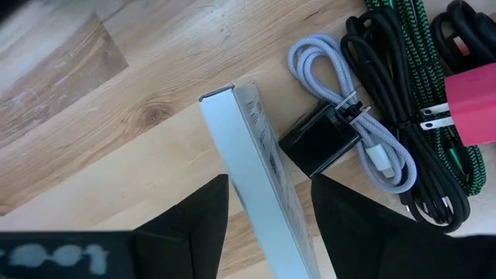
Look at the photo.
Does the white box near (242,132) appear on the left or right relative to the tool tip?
Left
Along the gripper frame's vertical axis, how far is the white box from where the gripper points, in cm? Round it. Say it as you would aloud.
Three centimetres up
